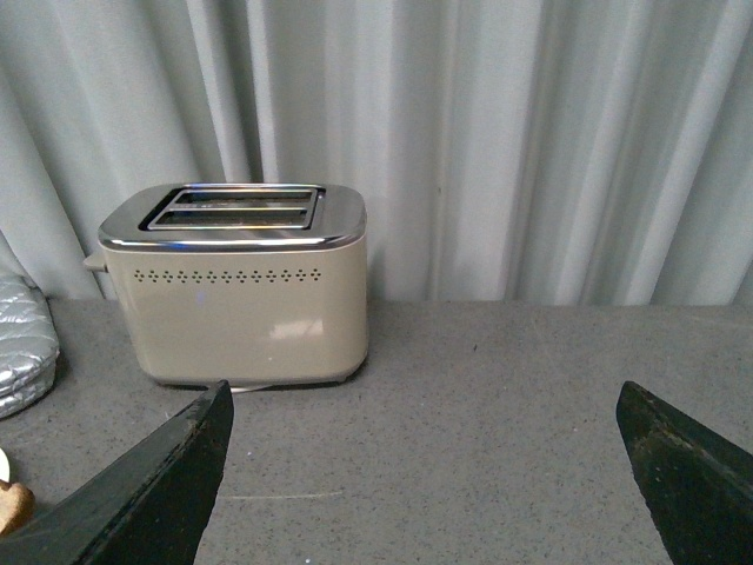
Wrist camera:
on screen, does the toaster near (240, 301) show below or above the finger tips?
above
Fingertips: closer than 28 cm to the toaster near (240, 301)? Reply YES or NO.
NO
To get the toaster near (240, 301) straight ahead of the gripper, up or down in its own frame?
down
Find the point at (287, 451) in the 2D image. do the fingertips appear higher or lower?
higher
